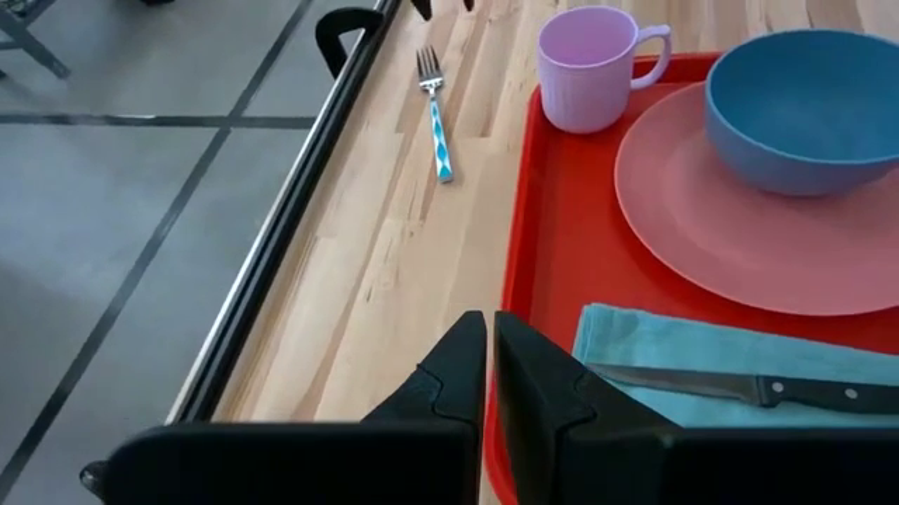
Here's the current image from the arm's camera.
- lateral/vertical alignment correction for the napkin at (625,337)
Report lengths in cm. Round it.
- Right 12cm; down 12cm.
- How far is the white-and-teal diamond handle beyond where the jaws currently end, along the gripper axis? Report lengths in cm. Round it.
- 40cm.
- Fingertips to the black-handled knife at (763,390): how far? Report lengths in cm. Round it.
- 28cm.
- how far is the napkin in front of gripper along the direction its pointing
Report lengths in cm. Round it.
- 21cm.
